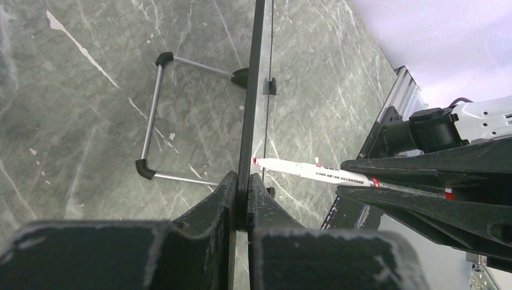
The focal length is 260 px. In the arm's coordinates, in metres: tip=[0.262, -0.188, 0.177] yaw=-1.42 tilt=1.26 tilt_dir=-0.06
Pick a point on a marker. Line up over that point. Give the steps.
Marker: pixel (326, 174)
Where the gripper would land: (163, 201)
Gap right in the picture: about 0.049 m
Gap up in the picture: about 0.005 m
Picture right, in the arm's axes = (cos(yaw), sin(yaw)) = (cos(-1.42), sin(-1.42)) = (0.150, -0.989)
Picture up, in the arm's axes = (-sin(yaw), cos(yaw)) = (0.989, 0.150)
Move = gap right * picture right + gap up * picture up = 0.049 * (0.150, -0.989) + 0.005 * (0.989, 0.150) = (0.012, -0.048) m
Goal = tip + move = (0.262, -0.188) + (0.012, -0.048) = (0.274, -0.236) m
Distance to move = sqrt(0.012^2 + (-0.048)^2) = 0.049 m
Lined up before the move (within 0.02 m)? 0.049 >= 0.02, so no
